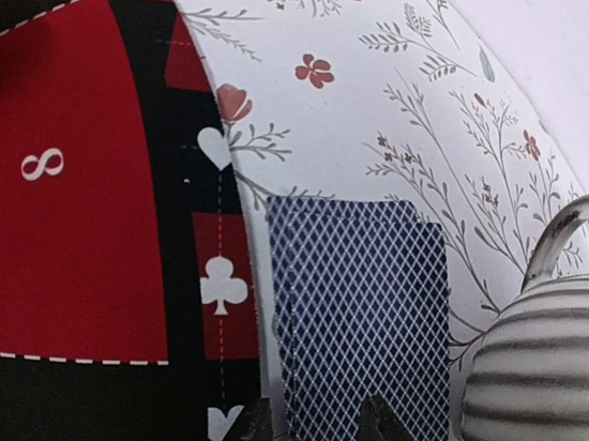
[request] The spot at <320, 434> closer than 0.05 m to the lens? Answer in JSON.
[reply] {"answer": false}
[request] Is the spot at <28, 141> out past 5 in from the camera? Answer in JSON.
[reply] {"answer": false}
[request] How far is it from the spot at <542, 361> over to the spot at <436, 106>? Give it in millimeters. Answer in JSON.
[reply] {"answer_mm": 121}
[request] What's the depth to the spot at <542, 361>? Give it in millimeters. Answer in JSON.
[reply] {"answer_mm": 84}
